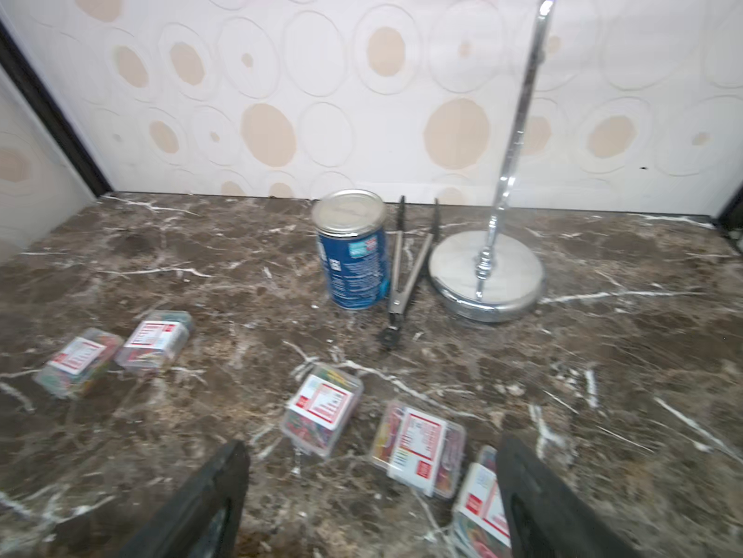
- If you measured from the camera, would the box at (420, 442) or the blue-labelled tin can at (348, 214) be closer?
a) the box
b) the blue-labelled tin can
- a
